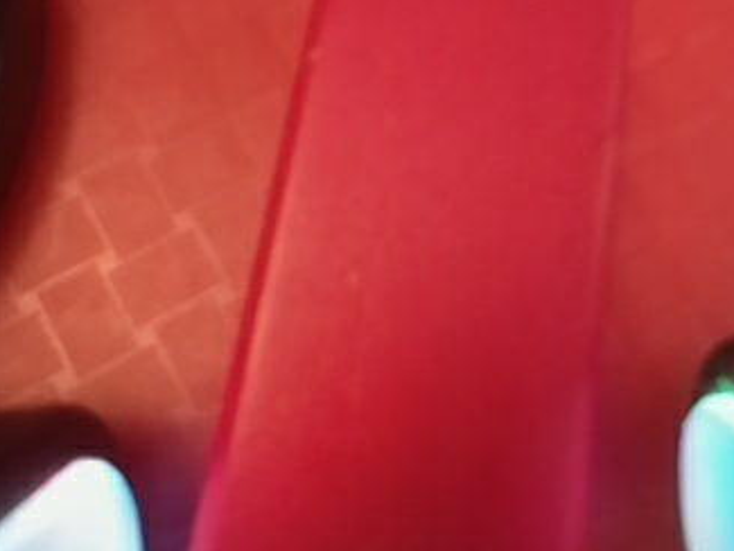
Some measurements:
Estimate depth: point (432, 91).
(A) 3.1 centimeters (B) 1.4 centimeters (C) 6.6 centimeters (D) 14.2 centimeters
C
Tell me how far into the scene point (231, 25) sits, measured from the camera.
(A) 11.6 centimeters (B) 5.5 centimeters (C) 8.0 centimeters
C
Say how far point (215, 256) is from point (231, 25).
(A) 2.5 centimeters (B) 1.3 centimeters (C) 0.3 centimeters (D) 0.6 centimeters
A
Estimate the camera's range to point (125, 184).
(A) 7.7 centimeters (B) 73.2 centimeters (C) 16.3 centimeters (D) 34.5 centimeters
A
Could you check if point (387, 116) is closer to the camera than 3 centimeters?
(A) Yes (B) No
B
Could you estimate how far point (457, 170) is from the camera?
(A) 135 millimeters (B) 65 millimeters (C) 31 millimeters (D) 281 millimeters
B
